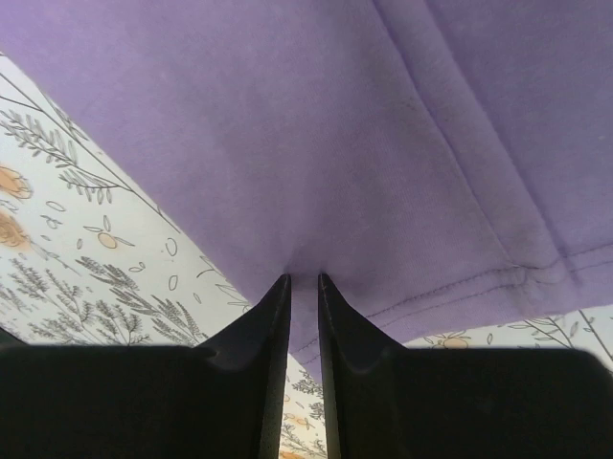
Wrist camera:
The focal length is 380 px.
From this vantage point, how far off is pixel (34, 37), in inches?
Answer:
Around 4.5 in.
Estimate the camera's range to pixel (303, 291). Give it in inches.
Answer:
About 6.1 in from the camera.
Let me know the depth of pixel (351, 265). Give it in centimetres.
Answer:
13.9 cm.
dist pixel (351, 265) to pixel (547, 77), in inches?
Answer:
roughly 3.2 in
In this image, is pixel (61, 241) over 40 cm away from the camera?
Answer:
no
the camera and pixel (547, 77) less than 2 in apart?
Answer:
no
